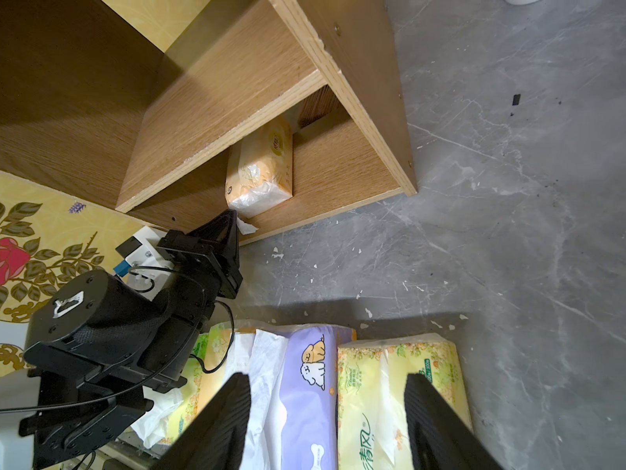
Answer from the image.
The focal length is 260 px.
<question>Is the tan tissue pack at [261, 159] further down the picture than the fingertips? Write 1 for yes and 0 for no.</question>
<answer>0</answer>
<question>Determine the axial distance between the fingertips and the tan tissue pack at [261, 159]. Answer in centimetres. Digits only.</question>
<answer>28.2</answer>
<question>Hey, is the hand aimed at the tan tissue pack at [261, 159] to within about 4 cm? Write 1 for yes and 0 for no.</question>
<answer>0</answer>
